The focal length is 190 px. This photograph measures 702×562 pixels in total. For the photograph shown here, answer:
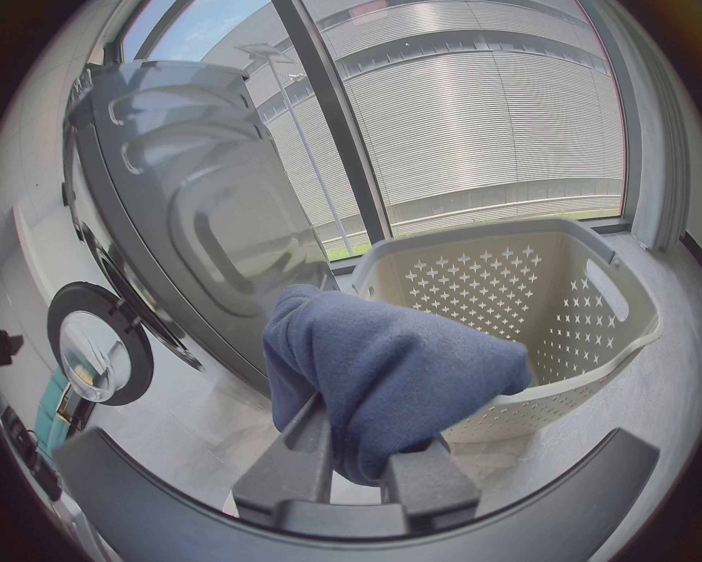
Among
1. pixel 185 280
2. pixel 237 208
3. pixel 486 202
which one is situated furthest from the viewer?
pixel 486 202

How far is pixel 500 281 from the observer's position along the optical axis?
0.984ft

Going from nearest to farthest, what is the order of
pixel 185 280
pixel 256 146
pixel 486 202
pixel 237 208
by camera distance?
pixel 185 280 < pixel 237 208 < pixel 256 146 < pixel 486 202

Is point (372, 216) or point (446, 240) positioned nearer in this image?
point (446, 240)

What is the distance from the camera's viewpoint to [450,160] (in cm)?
60.2

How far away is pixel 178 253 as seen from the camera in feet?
0.619

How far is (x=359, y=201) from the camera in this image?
67.0 cm

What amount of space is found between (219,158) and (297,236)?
0.756ft

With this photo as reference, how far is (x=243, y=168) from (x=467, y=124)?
2.501 feet

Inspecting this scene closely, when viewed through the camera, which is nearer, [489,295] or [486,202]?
[489,295]

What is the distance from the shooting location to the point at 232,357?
0.803 ft

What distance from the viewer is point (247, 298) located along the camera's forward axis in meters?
0.286

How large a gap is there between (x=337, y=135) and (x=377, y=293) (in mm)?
562

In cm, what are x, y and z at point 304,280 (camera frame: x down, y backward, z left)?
(0.1, -43.3, 11.1)

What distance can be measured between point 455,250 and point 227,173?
16.20 inches

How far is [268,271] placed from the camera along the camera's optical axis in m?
0.339

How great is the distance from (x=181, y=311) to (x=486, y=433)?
49.1cm

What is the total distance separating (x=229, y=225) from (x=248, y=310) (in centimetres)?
14.1

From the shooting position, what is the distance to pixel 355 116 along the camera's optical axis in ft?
1.786

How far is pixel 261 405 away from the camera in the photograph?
0.427 m

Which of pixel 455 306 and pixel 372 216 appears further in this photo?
pixel 372 216

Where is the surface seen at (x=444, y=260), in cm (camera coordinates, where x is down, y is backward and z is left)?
(-3.5, -31.3, -16.3)

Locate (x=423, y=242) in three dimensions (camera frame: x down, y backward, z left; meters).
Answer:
(-0.064, -0.306, -0.121)
